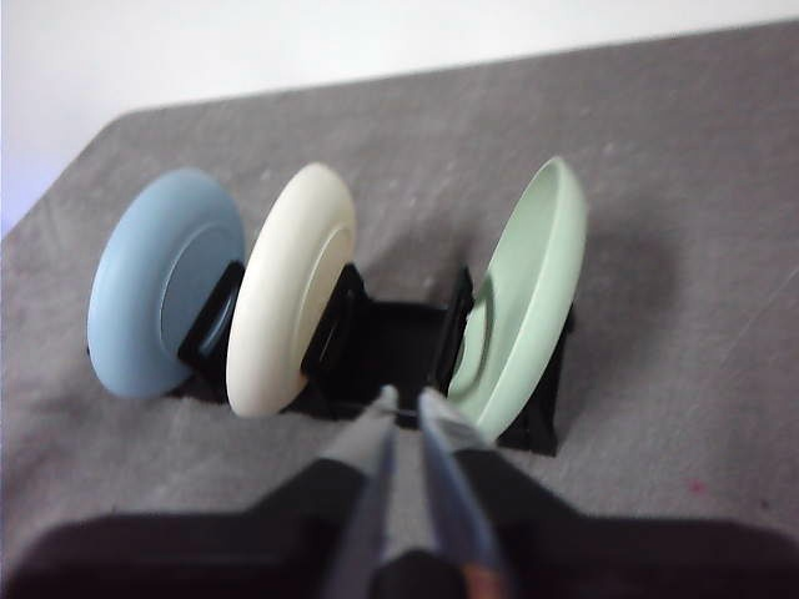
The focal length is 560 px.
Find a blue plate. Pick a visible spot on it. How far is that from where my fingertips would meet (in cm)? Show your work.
Where the fingertips would meet: at (408, 406), depth ≈ 13.4 cm
Blue plate: at (179, 236), depth ≈ 43.0 cm
Ahead = object depth - fingertip depth = 43.0 - 13.4 = 29.6 cm
Right of the fingertips ≈ -17.5 cm
Down from the fingertips ≈ -7.3 cm
Distance = √(ahead² + right² + down²) = √(29.6² + (-17.5)² + (-7.3)²) = 35.2 cm
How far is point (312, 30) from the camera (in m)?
0.770
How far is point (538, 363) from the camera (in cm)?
28.2
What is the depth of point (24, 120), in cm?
108.7
